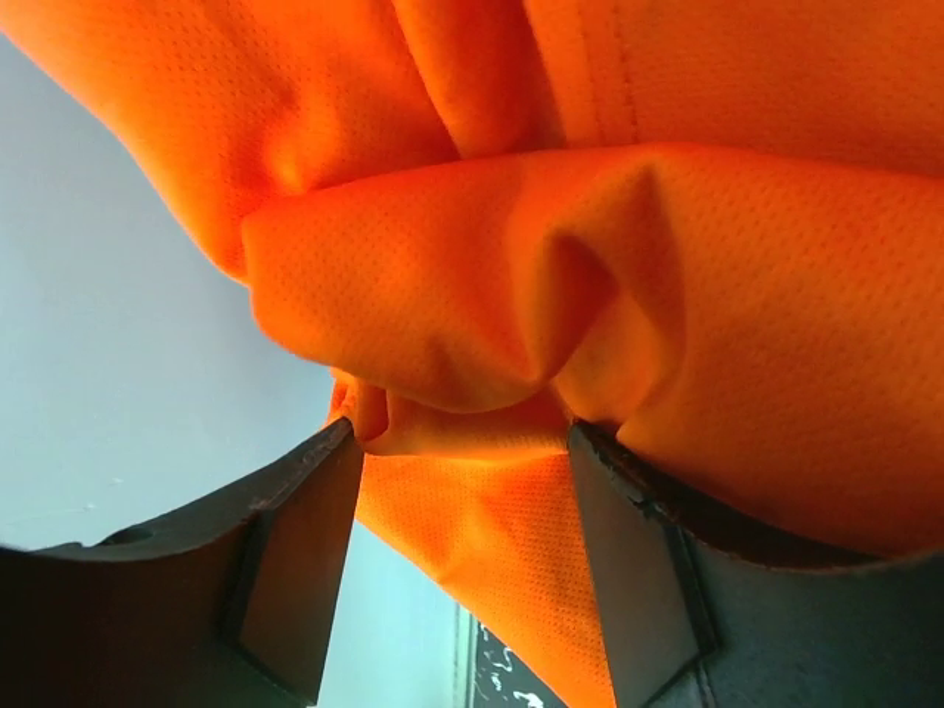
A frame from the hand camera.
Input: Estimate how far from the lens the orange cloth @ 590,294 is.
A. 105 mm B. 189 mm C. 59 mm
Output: A
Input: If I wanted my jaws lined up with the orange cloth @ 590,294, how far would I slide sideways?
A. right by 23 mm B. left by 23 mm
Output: A
